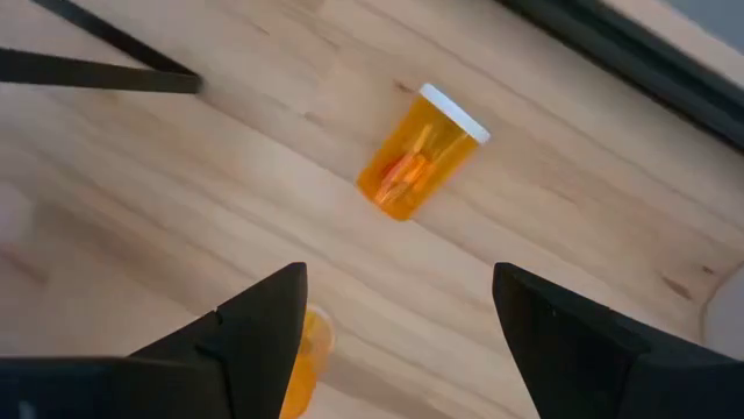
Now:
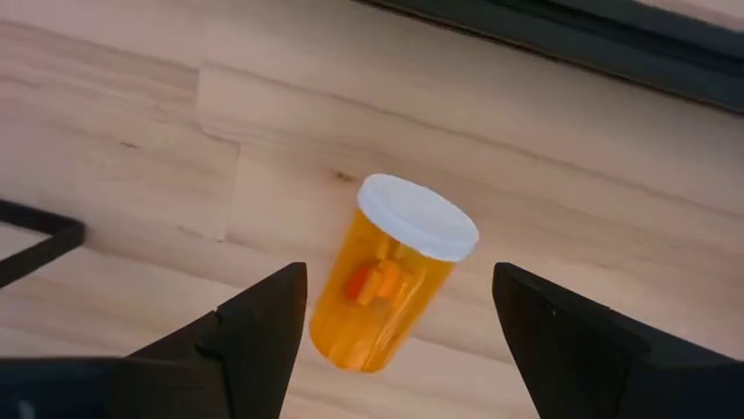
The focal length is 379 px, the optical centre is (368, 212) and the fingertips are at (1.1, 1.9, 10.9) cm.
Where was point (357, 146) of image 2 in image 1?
[418, 67]
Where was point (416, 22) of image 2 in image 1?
out of view
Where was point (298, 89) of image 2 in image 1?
[390, 18]
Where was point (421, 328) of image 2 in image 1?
[424, 215]
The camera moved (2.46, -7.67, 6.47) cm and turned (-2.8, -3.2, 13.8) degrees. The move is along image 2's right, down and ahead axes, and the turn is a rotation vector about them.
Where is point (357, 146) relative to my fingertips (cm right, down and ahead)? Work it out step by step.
Same point in image 1: (418, 67)
Lens distortion: small
Corrected for the turn = (418, 67) rotated by (2.8, 3.2, -13.8) degrees = (401, 34)
Disparity in y = 34 - 146 = -112 px
Pixels from centre = 34 - 212 = -178 px
Depth = (focal length * move down - pixels from centre * move ahead) / disparity = (379 * (-7.67) - (-178) * 6.47) / (-112) = (-2906.93 - (-1151.66)) / (-112) = -1755.27 / (-112) = 15.7 cm
Right of the camera = (x - centre x) * depth / focal length = (357 - 368) * 15.7 / 379 = -0.5 cm
Down from the camera = (y - centre y) * depth / focal length = (146 - 212) * 15.7 / 379 = -2.7 cm
Offset = (right, down, depth) - fingertips = (-0.5, -2.7, 15.7) - (1.1, 1.9, 10.9) = (-1.6, -4.6, 4.8) cm
If I closed now, would that point be between the fingertips? no
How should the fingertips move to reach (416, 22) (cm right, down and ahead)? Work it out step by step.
Same point in image 1: out of view, so can't triangulate
Depth by eye: about 14.2 cm
Right of the camera = (x - centre x) * depth / focal length = (416 - 368) * 14.2 / 379 = 1.8 cm
Down from the camera = (y - centre y) * depth / focal length = (22 - 212) * 14.2 / 379 = -7.1 cm
Offset = (right, down, depth) - fingertips = (1.8, -7.1, 14.2) - (1.1, 1.9, 10.9) = (0.7, -9.0, 3.3) cm
If I closed now, would that point be between the fingertips? no
